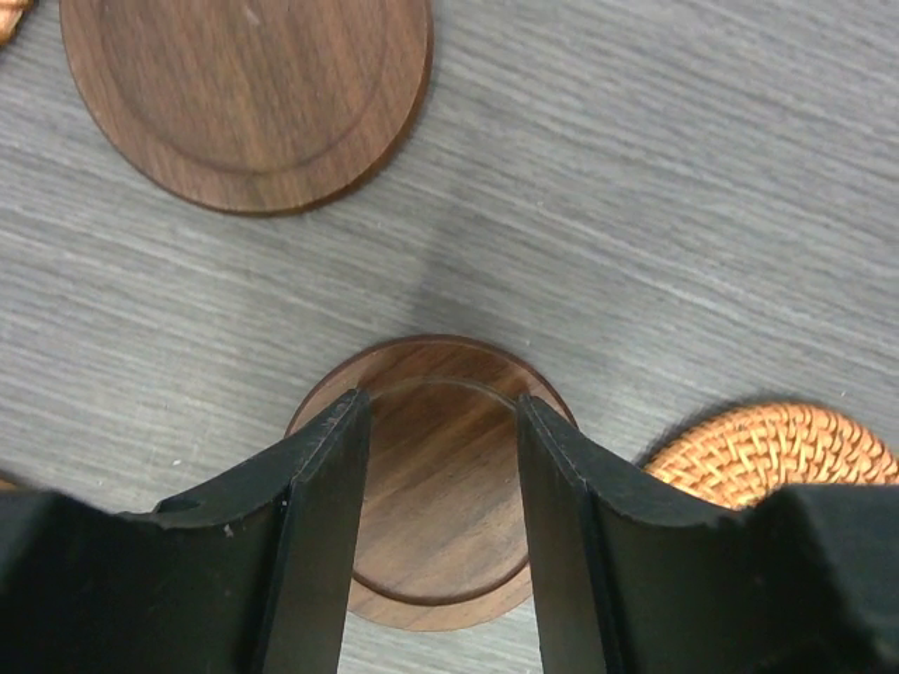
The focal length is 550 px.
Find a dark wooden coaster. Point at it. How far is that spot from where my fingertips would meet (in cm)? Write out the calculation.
Where the fingertips would meet: at (441, 402), depth ~ 14.9 cm
Dark wooden coaster: at (257, 106), depth ~ 13.7 cm
Forward = object depth - fingertip depth = 13.7 - 14.9 = -1.2 cm
Right of the fingertips ~ -4.6 cm
Down from the fingertips ~ -7.6 cm
Total distance = sqrt(forward**2 + right**2 + down**2) = sqrt((-1.2)**2 + (-4.6)**2 + (-7.6)**2) = 9.0 cm
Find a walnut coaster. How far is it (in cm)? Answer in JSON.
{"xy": [441, 551], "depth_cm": 15.9}
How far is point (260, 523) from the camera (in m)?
0.064
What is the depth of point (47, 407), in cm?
15.4
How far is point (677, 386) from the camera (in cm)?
16.2
